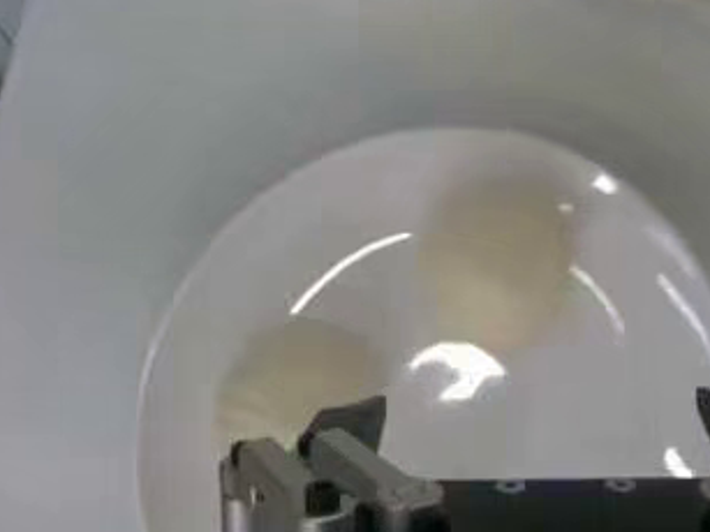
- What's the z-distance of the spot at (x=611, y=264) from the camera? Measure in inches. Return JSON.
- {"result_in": 15}
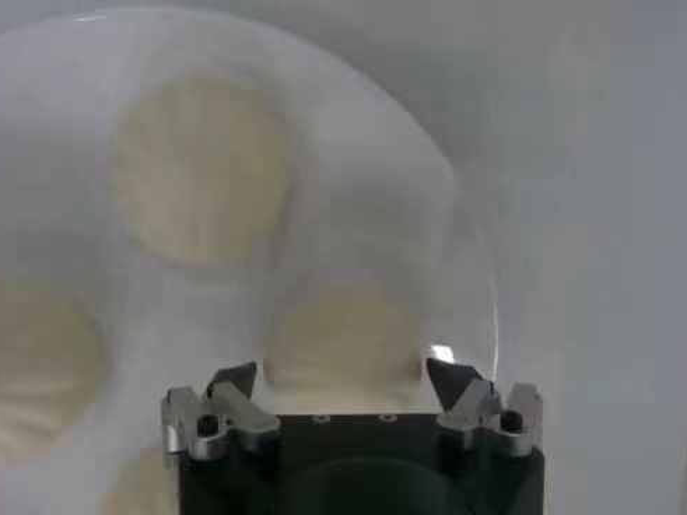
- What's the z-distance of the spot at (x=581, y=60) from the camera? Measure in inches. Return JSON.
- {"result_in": 11}
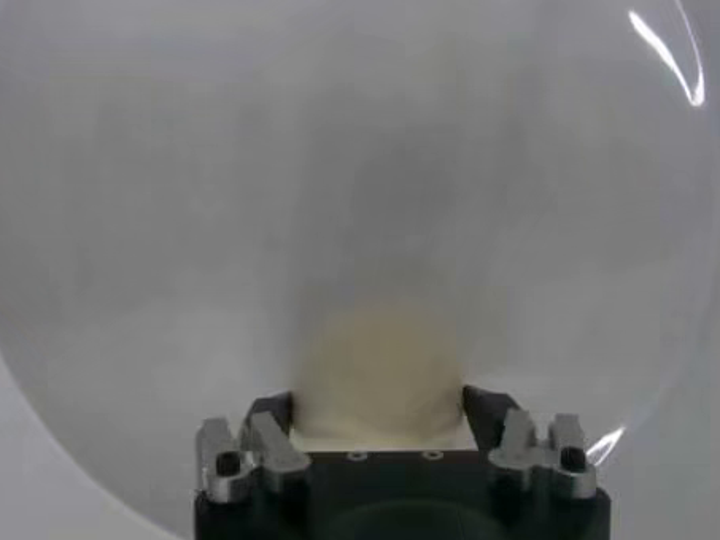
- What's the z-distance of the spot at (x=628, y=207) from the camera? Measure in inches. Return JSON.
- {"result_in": 10}
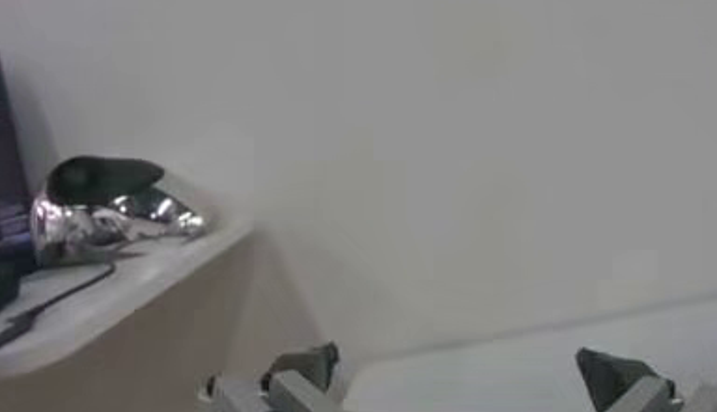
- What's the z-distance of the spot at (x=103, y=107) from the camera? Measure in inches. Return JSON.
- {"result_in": 29}
